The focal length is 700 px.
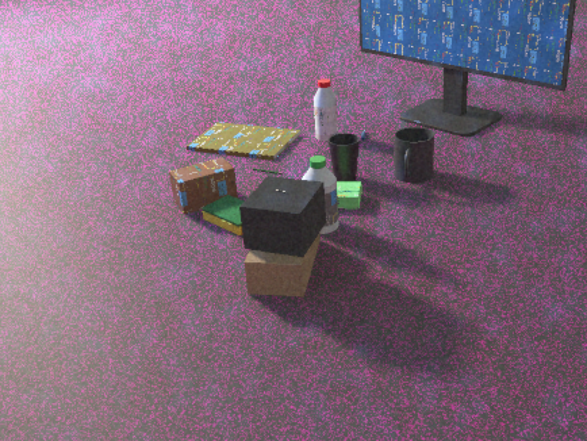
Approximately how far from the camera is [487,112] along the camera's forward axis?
1.788 meters

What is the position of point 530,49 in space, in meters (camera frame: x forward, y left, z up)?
(1.559, -0.529, 0.382)

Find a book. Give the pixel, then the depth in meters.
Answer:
(244, 141), 1.734 meters

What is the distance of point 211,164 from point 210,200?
0.260 feet

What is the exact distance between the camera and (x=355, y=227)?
4.439 feet

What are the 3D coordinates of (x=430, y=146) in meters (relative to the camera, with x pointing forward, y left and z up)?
(1.471, -0.287, 0.155)

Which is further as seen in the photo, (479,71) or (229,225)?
(479,71)

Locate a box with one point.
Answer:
[283,215]

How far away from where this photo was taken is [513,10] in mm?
1551

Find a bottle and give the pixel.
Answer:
[325, 111]

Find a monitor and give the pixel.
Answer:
[470,0]

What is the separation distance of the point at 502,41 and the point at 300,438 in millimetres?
1085

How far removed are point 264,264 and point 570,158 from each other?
793 millimetres

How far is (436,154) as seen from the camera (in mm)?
1614

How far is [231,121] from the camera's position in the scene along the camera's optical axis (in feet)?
6.213

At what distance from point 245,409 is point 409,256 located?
1.456 feet

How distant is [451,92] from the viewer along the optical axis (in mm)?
1773

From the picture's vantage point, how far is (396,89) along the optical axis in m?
2.016

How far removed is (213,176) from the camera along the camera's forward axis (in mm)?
1441
